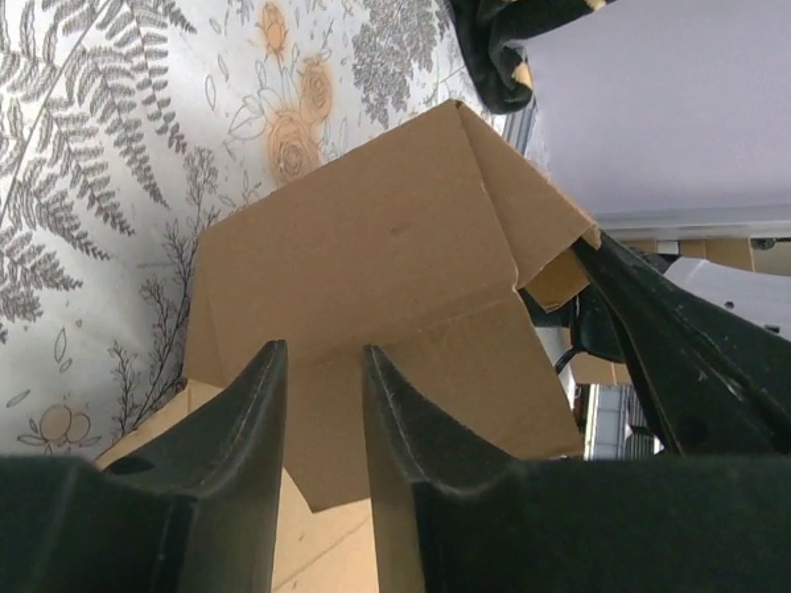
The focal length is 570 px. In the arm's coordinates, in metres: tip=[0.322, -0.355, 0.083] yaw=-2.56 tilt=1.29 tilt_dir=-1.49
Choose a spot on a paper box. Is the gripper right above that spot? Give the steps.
Paper box: pixel (367, 263)
Going straight down, the gripper lands at: (318, 353)
Gap right in the picture ≈ 0.006 m
Gap up in the picture ≈ 0.024 m
Picture right, in the arm's axes = (cos(yaw), sin(yaw)) = (cos(-2.56), sin(-2.56)) = (-0.836, -0.549)
Picture up, in the arm's axes = (-sin(yaw), cos(yaw)) = (0.549, -0.836)
Move = gap right * picture right + gap up * picture up = 0.006 * (-0.836, -0.549) + 0.024 * (0.549, -0.836) = (0.008, -0.023) m
Target = tip + move = (0.322, -0.355) + (0.008, -0.023) = (0.330, -0.378) m
Length of the move = sqrt(0.008^2 + (-0.023)^2) = 0.024 m
Lined up (within 0.02 m)? 0.024 >= 0.02, so no
